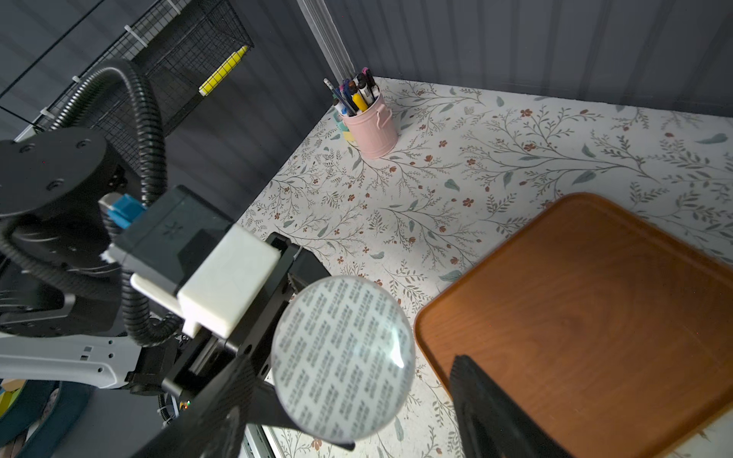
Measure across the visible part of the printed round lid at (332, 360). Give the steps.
Real size ≈ 5.4 cm
Edge pixels: (272, 369), (414, 350)
Size in the image = √((414 - 272)² + (369 - 350)²) = 143 px
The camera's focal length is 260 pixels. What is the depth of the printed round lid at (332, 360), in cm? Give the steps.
Depth = focal length · real size / size in the image = 260 · 5.4 / 143 = 9.8 cm
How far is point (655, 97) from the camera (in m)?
0.370
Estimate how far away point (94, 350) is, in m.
0.368
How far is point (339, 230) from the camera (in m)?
0.535
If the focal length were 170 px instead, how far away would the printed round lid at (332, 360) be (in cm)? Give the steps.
Depth = focal length · real size / size in the image = 170 · 5.4 / 143 = 6.4 cm
